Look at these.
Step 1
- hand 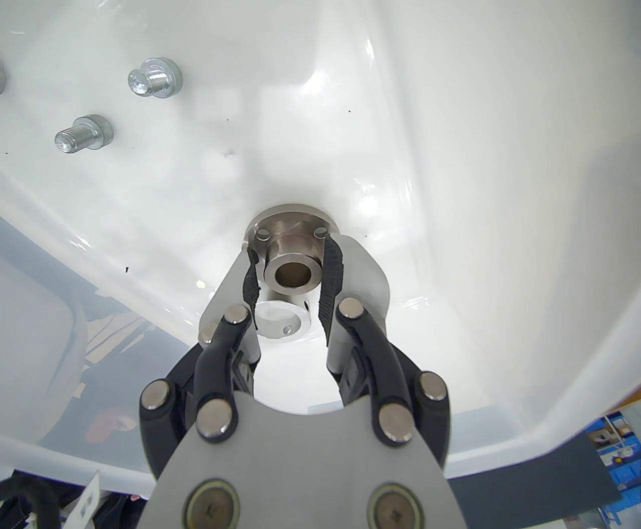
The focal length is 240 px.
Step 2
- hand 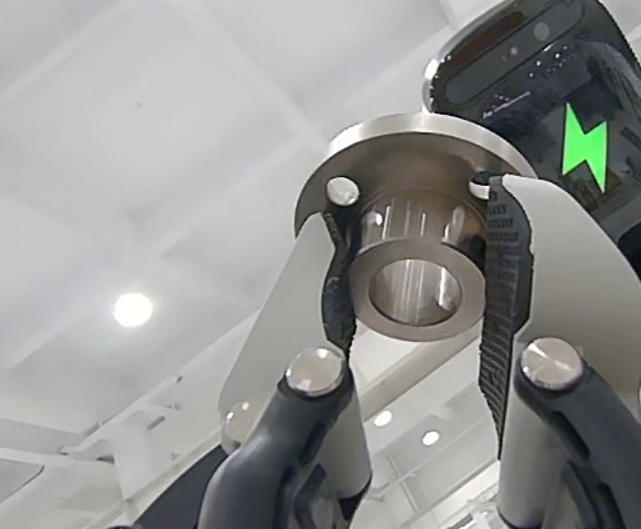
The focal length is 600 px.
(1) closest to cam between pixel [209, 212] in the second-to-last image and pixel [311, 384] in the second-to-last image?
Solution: pixel [209, 212] in the second-to-last image
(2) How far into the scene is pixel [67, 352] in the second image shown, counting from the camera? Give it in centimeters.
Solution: approx. 514.6 centimeters
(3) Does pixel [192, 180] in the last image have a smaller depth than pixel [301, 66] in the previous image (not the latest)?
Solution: no
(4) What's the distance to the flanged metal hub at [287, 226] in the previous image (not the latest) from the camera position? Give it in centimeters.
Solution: approx. 12.1 centimeters
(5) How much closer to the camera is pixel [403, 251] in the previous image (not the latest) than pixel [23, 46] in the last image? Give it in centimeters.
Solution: 360.9 centimeters
